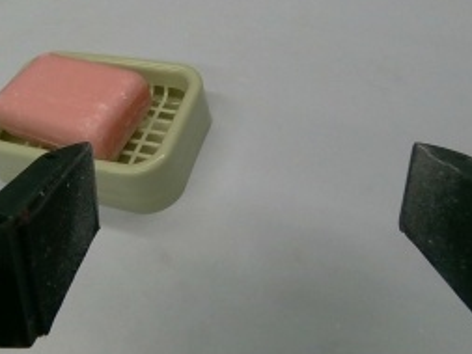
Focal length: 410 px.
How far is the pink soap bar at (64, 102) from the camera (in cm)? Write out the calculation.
True size: about 7.7 cm
Edges: (4, 88), (140, 120)
Size in the image = sqrt((140 - 4)^2 + (120 - 88)^2) = 140 px
Depth = focal length * true size / size in the image = 410 * 7.7 / 140 = 22.6 cm
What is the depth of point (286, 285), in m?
0.184
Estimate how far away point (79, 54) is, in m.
0.259
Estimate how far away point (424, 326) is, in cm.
16.7
